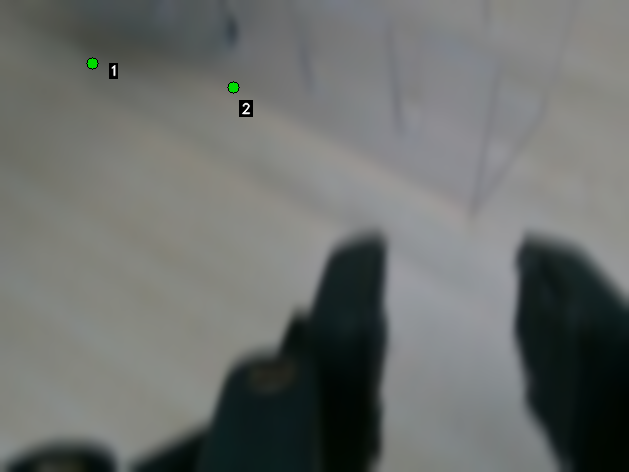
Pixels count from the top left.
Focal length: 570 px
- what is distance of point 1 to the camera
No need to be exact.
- 0.27 m or so.
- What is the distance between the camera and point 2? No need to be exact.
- Its depth is about 0.25 m.
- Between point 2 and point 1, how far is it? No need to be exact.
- Just about 0.07 m.
